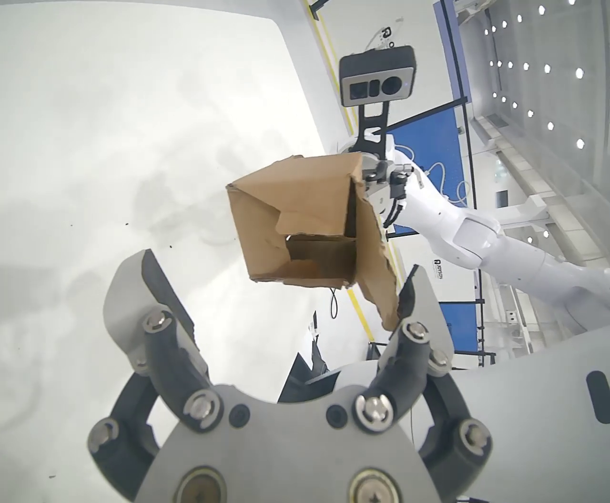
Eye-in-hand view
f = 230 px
What depth does the camera see the carton at x=306, y=215 at? No need to be exact.
13 centimetres.
Pixel x=271, y=135 vs pixel x=248, y=199: is the first one nearer the camera? (Y/N)
N.
What distance separates pixel x=385, y=26 from the camera? No need to be exact.
201 centimetres.
